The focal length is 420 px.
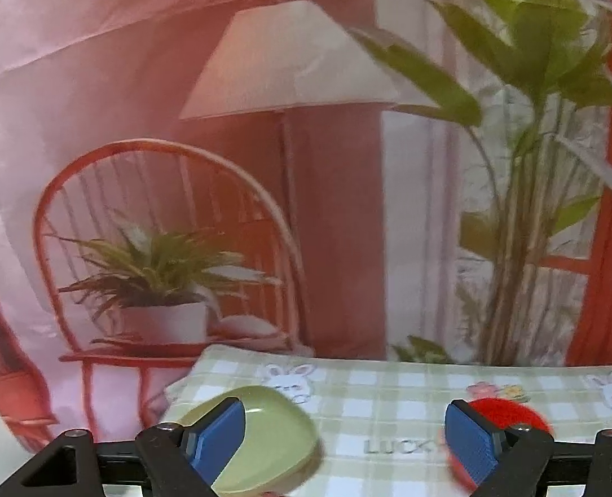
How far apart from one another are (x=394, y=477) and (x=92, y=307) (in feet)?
1.681

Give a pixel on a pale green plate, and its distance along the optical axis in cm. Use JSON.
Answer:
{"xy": [267, 441], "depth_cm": 43.8}

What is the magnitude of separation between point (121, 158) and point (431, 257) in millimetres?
410

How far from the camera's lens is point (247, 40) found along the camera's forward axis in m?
0.411

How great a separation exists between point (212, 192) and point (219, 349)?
0.830ft

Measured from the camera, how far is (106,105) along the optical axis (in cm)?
45.4

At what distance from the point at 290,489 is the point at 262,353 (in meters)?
0.257

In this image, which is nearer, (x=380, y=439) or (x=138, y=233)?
(x=380, y=439)

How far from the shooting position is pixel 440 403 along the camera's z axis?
47.5cm

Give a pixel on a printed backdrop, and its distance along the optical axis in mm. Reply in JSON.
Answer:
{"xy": [294, 149], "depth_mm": 468}

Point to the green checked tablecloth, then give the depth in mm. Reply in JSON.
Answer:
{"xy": [396, 488], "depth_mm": 365}

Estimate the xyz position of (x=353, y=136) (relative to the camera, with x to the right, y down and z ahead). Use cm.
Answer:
(5.1, -12.4, 45.4)

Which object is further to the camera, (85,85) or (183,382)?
(183,382)

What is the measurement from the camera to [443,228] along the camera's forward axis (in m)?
0.495

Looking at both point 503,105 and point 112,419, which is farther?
point 112,419

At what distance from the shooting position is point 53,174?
1.636 feet

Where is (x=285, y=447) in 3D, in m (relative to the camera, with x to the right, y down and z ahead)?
(-0.026, 0.215, 0.423)

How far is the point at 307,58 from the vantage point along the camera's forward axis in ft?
1.365

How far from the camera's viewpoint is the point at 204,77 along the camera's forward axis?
433mm

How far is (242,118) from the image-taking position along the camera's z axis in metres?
0.454
